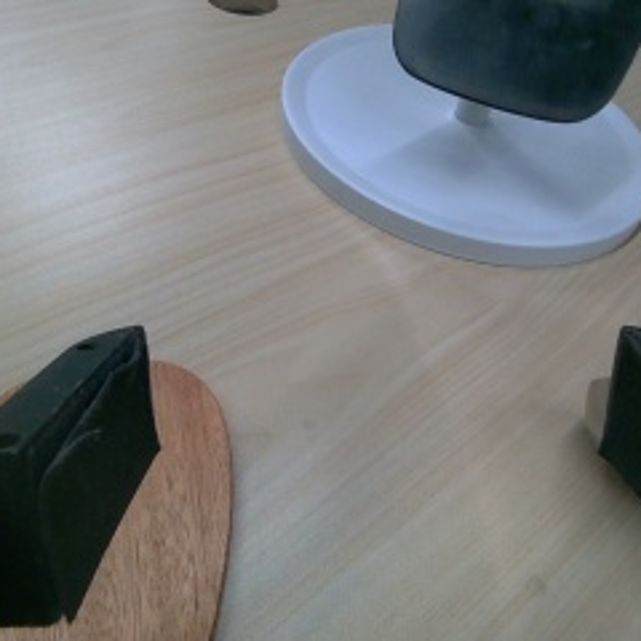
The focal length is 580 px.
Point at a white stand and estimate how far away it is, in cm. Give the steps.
Location: (498, 188)
Edge pixels: (285, 92), (639, 219)
Size in the image = sqrt((639 - 285)**2 + (219 - 92)**2) = 376 px
Real size ~ 19.0 cm
Distance from the camera = focal length * real size / size in the image = 580 * 19.0 / 376 = 29.3 cm
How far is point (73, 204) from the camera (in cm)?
24.7
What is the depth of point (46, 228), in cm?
23.6
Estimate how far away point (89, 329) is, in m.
0.208
